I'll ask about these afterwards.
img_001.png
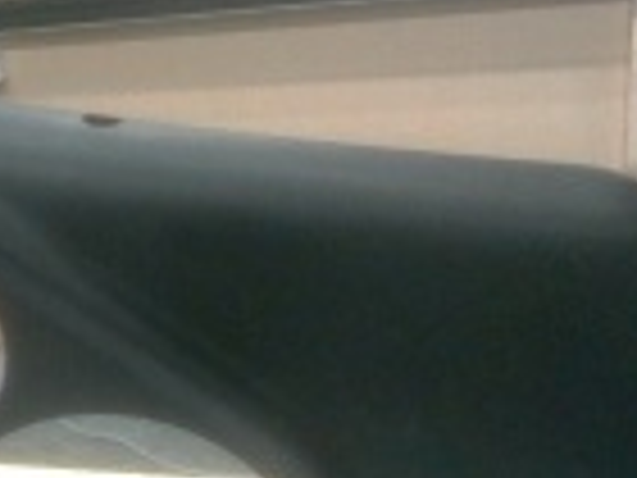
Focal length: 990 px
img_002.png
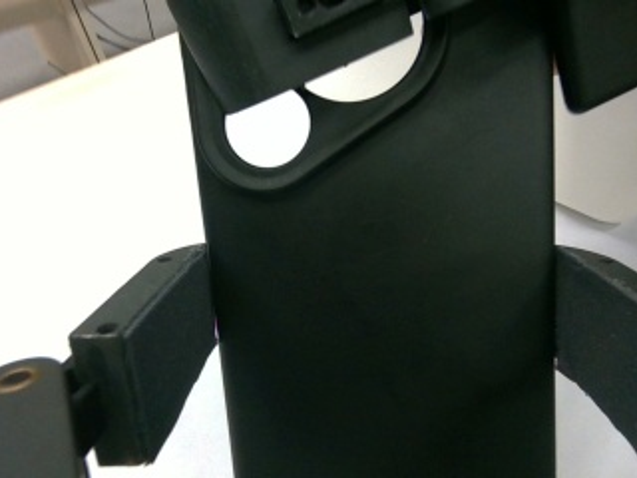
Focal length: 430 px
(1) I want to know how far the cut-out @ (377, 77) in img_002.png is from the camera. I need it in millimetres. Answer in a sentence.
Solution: The camera is separated from the cut-out @ (377, 77) in img_002.png by 292 millimetres.
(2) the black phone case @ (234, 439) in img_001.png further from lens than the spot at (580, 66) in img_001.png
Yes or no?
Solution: no
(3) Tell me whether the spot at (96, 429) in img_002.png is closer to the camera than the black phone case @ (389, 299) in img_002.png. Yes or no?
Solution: yes
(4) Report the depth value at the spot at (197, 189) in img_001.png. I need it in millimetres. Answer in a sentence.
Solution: The range from the camera to the spot at (197, 189) in img_001.png is 73 millimetres.
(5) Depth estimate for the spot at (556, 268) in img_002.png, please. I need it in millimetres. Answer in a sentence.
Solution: From the lens, the spot at (556, 268) in img_002.png is about 87 millimetres away.
